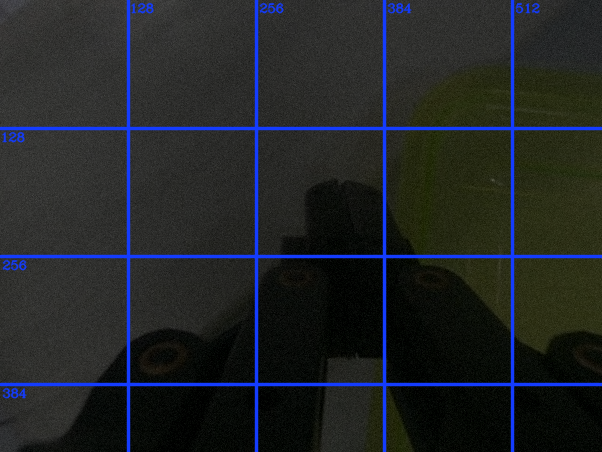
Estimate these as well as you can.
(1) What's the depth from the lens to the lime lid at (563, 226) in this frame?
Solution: About 13.1 centimeters.
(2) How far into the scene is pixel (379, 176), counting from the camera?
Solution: 13.5 centimeters, roughly.
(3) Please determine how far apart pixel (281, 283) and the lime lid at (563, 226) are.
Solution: Estimated: 10.6 centimeters.
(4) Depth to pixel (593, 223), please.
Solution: About 13.1 centimeters from the camera.
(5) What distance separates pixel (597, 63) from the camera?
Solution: 15.3 centimeters.
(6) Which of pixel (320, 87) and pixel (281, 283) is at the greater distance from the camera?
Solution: Pixel (320, 87) is farther.
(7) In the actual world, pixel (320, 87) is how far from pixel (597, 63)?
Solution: The distance is about 10.8 centimeters.
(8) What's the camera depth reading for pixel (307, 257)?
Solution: The depth is 8.7 centimeters.
